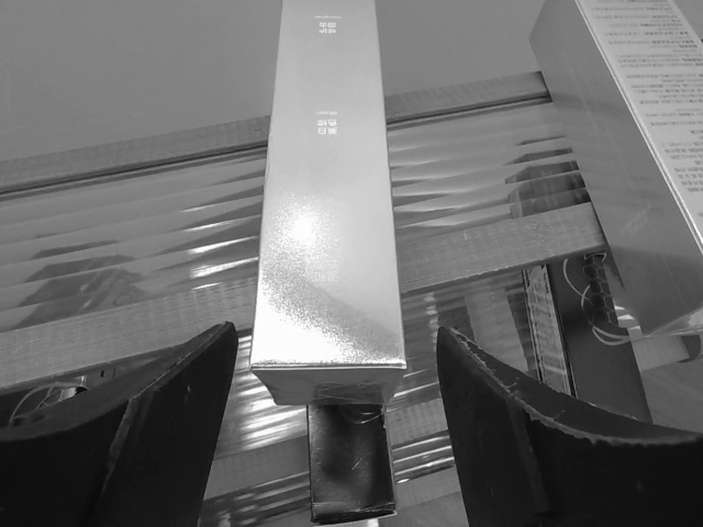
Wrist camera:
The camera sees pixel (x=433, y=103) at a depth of 20.5 centimetres.
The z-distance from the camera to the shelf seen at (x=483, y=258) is 16.6 centimetres.
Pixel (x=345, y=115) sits 13.7 centimetres from the camera.
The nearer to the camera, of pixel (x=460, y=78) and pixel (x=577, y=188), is pixel (x=577, y=188).
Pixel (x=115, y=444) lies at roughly 7.4 centimetres from the camera.
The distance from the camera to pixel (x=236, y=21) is 43.5 centimetres.
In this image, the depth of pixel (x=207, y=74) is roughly 43.6 centimetres.
